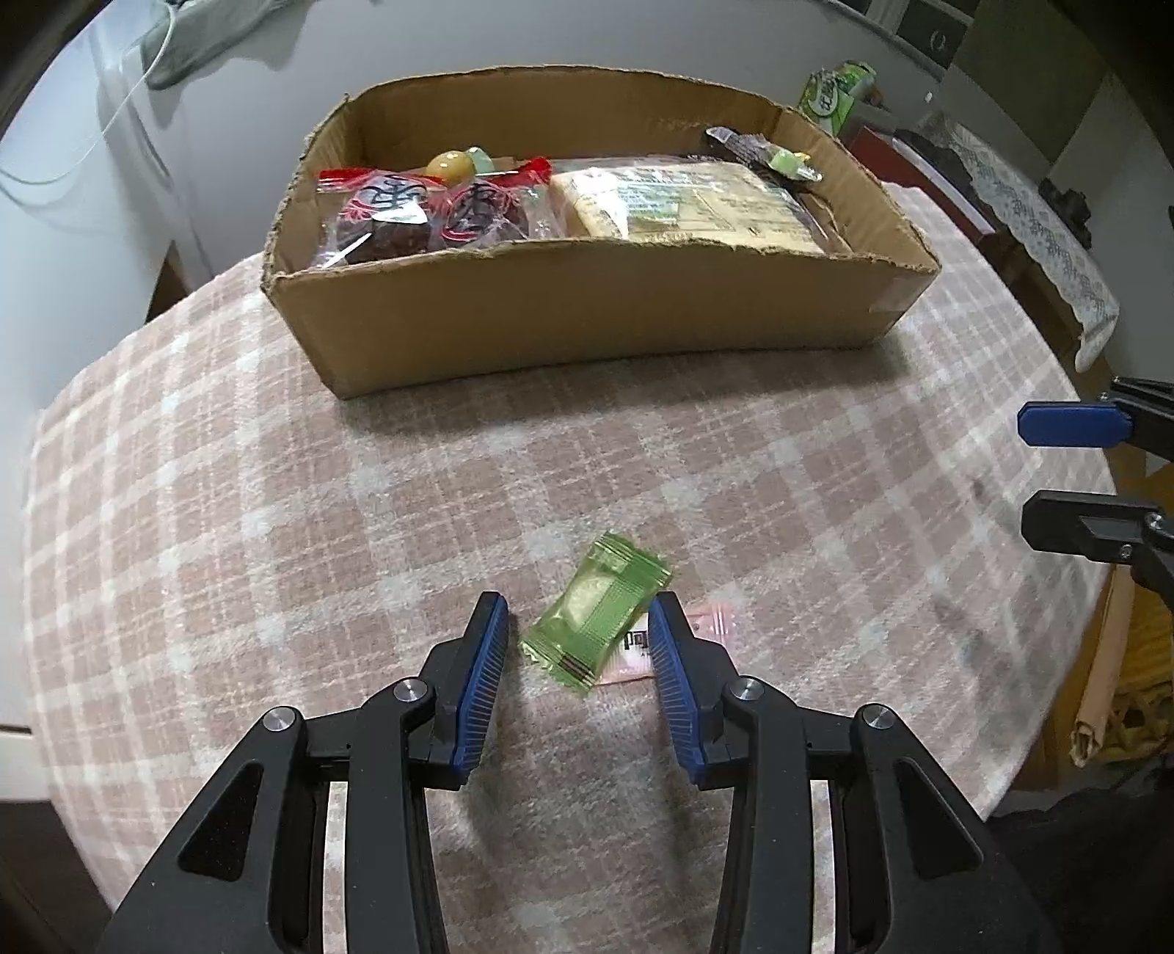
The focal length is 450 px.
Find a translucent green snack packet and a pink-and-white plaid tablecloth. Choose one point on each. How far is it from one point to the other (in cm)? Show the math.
Translucent green snack packet: at (596, 613), depth ≈ 12.7 cm
Pink-and-white plaid tablecloth: at (293, 514), depth ≈ 13.1 cm
Difference in the image plane ≈ 10.6 cm
Depth difference = 13.1 − 12.7 = 0.4 cm
Straight-line distance = √(difference in the image plane² + depth difference²) = √(10.6² + 0.4²) = 10.6 cm
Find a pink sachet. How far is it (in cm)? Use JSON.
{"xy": [630, 662], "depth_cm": 12.3}
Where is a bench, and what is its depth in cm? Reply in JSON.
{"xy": [293, 478], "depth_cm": 13.6}
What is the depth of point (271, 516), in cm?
13.0
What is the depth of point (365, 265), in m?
0.092
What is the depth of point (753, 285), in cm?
12.7
